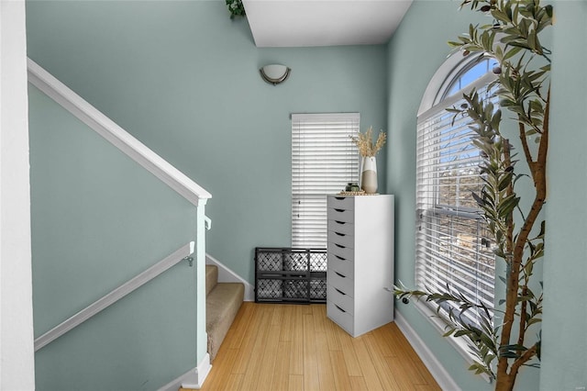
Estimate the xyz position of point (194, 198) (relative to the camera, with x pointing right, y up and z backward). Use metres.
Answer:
(-0.60, -0.02, -2.10)

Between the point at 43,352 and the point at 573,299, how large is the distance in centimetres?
284

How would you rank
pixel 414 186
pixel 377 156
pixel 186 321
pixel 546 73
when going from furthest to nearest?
pixel 377 156
pixel 414 186
pixel 186 321
pixel 546 73

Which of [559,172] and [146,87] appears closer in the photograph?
[559,172]

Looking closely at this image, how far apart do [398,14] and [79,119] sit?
8.58ft

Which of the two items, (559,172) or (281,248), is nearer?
(559,172)

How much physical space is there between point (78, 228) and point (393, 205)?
2.44 metres

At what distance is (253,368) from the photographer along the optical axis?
2334 mm

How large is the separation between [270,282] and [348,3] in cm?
274

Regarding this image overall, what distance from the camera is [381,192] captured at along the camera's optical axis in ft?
12.1

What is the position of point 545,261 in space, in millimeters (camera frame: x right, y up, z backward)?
(613, -160, -834)

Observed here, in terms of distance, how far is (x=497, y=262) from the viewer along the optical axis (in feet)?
5.08

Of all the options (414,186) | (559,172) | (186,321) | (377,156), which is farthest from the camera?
(377,156)

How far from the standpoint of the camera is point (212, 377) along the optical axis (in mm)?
2229

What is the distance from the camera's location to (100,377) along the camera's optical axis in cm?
223

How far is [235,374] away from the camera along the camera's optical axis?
2.26 m

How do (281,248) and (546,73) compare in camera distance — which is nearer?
(546,73)

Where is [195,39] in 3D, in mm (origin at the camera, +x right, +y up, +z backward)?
(-1040, 1665, -3650)

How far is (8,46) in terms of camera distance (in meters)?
0.77

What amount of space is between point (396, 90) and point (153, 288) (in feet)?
8.69

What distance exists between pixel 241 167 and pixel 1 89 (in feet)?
9.64

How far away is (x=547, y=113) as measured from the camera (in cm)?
93

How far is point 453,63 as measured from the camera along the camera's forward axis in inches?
82.7
